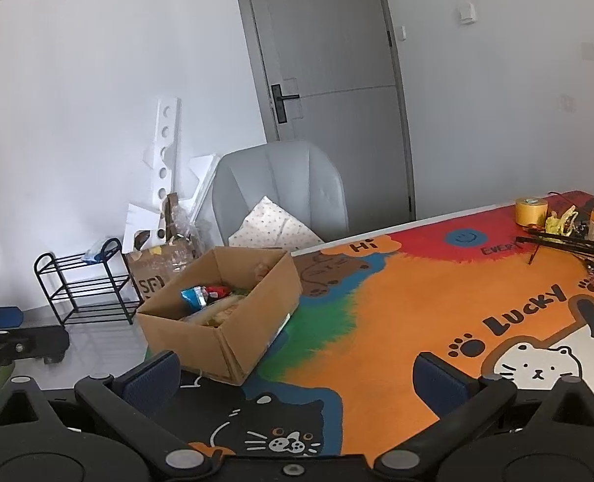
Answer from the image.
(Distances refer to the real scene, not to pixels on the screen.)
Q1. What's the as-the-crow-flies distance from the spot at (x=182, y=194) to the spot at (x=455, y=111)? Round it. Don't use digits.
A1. one hundred fifty-six centimetres

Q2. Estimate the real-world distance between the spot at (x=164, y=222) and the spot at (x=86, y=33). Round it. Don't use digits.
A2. one hundred thirty centimetres

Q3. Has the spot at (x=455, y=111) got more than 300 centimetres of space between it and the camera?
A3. nope

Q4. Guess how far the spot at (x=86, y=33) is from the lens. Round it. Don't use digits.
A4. one hundred sixty-nine centimetres

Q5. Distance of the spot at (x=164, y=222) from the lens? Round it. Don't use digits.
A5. one hundred ninety-two centimetres

